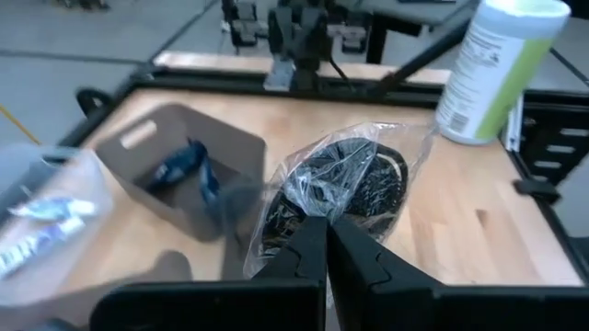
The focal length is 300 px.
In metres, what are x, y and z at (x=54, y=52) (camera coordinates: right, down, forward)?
(-2.278, -1.088, 2.771)

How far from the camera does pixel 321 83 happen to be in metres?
0.632

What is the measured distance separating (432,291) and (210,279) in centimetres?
35.0

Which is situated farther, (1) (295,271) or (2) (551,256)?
(2) (551,256)

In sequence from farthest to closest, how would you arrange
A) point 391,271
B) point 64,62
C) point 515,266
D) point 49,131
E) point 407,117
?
point 64,62, point 49,131, point 407,117, point 515,266, point 391,271

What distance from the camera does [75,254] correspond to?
0.366 m

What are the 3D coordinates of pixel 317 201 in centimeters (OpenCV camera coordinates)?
(0.8, 1.2, 11.2)

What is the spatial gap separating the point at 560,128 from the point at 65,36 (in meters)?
4.038

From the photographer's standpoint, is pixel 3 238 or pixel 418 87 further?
pixel 418 87

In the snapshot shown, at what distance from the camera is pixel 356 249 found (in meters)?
0.074

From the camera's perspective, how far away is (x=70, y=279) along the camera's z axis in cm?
34.5

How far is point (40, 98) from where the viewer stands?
219.6cm

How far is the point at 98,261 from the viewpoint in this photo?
1.179 ft

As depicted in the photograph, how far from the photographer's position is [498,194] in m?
0.439

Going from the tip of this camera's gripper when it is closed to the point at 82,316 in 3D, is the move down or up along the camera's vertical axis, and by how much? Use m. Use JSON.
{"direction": "down", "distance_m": 0.124}

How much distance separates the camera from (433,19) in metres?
0.792

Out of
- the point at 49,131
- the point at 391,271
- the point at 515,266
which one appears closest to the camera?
the point at 391,271

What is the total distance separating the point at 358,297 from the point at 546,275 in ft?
1.348

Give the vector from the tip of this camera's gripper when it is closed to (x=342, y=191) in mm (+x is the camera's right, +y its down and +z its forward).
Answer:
(7, -10, 5)

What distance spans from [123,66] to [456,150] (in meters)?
2.858

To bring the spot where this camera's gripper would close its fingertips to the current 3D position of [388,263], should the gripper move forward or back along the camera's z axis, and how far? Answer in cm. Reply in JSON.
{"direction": "back", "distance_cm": 4.3}

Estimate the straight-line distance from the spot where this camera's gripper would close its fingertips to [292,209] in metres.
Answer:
0.013

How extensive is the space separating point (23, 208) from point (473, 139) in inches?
26.82

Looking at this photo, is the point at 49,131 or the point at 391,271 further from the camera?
the point at 49,131

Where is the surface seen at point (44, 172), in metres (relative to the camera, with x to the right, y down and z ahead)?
(-0.349, 0.005, 0.407)

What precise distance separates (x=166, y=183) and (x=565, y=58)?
11.623 ft

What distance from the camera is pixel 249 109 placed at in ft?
1.936
